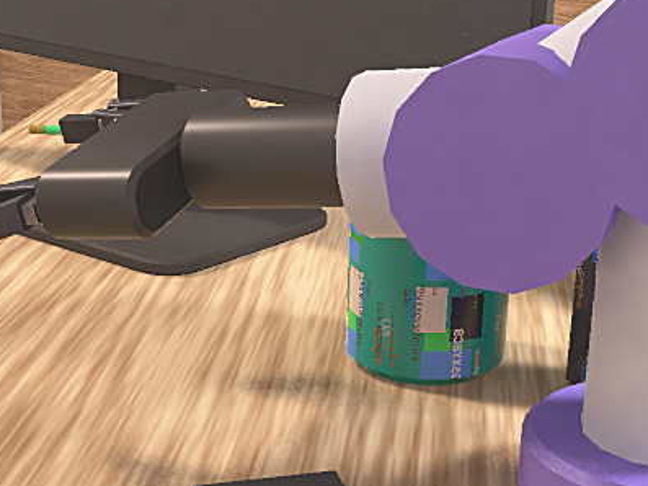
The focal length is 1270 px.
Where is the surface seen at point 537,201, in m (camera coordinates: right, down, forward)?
(0.078, -0.015, 0.462)

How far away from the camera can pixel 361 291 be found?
2.112ft

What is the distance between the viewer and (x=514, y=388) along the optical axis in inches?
25.29

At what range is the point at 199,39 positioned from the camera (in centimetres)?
83.4

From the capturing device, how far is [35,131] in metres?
1.14

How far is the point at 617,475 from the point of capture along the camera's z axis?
48.0 cm

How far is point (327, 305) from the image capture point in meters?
0.75

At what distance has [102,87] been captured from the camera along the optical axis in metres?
1.36

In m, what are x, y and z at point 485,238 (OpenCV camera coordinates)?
(0.060, -0.002, 0.474)

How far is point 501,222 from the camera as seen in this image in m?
0.47

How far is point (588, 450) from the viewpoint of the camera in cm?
49.9

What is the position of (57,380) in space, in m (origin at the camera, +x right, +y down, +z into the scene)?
(-0.131, 0.068, 0.642)
